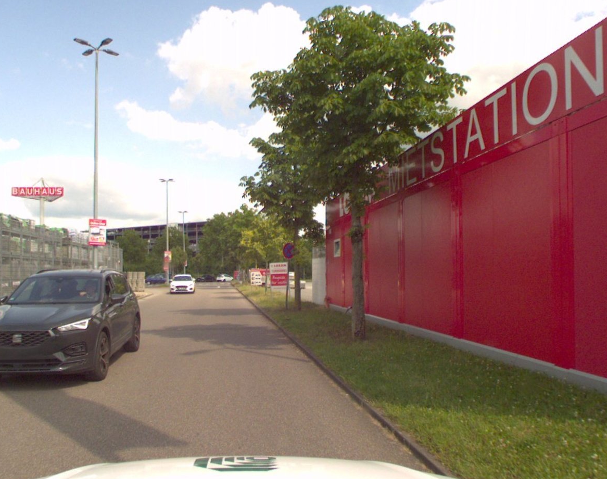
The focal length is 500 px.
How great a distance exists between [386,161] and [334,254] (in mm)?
5940

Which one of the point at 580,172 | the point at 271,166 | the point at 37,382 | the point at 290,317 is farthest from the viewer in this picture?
the point at 271,166

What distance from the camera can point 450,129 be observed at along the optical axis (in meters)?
8.65

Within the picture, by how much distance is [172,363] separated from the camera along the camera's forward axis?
8310mm

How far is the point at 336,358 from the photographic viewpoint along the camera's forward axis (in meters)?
8.08

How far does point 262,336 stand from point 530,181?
23.5 ft

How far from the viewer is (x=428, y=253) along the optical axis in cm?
946

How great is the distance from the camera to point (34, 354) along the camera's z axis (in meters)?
6.40

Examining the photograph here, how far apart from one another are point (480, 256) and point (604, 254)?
7.59 feet

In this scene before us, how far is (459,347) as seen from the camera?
7.94 meters

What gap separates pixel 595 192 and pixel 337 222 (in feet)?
36.2

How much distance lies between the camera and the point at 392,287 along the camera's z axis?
11.2 meters

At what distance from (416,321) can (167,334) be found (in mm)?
6131

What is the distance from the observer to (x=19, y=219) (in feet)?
82.8

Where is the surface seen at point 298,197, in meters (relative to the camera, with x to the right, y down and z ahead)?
(-0.31, -1.36, 17.10)

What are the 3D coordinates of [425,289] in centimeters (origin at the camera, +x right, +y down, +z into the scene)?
(212, 92, 961)

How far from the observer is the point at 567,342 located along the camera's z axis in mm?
5834

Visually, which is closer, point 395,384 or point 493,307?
point 395,384

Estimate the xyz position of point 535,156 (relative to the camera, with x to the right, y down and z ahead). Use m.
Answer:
(2.64, -0.95, 6.49)

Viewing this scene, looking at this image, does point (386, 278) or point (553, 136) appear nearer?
point (553, 136)

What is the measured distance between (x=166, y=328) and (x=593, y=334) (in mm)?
10580

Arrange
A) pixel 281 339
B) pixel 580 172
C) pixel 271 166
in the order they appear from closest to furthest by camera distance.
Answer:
pixel 580 172
pixel 281 339
pixel 271 166

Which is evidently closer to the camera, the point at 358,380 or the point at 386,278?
the point at 358,380
